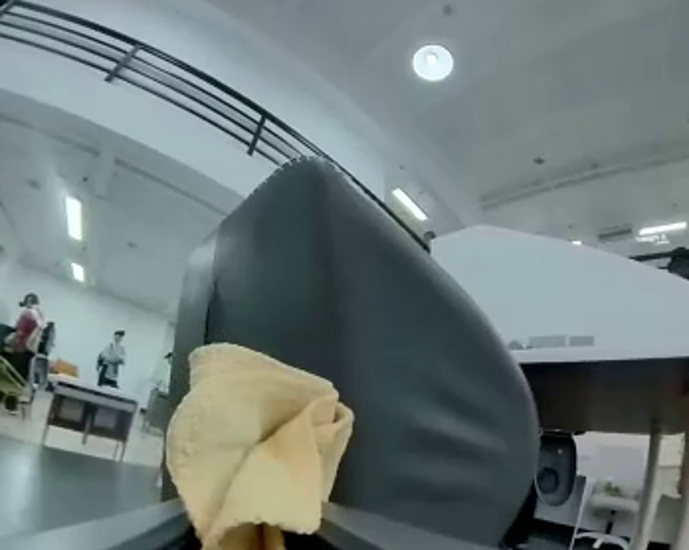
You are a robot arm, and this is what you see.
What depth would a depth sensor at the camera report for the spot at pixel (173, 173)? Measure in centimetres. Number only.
231
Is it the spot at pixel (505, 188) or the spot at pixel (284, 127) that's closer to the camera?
spot at pixel (284, 127)
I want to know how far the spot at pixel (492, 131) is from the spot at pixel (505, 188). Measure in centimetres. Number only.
158
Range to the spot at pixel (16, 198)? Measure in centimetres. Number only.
277
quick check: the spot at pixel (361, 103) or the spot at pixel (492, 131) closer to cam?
spot at pixel (361, 103)
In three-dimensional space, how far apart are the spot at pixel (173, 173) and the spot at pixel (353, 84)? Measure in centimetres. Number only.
344
